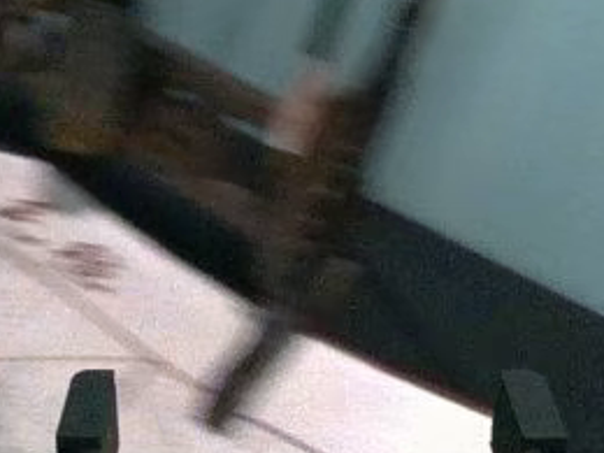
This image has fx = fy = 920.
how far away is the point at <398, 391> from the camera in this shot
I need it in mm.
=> The z-distance from the camera to the point at <398, 391> is 379mm.
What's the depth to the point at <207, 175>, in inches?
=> From the viewpoint of this photo, the point at <207, 175> is 14.1in away.
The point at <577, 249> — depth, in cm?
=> The camera is separated from the point at <577, 249> by 44.9cm.
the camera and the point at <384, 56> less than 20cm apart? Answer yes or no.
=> No
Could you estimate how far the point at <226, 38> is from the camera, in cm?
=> The camera is separated from the point at <226, 38> by 46.9cm.
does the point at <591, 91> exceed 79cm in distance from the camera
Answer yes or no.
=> No
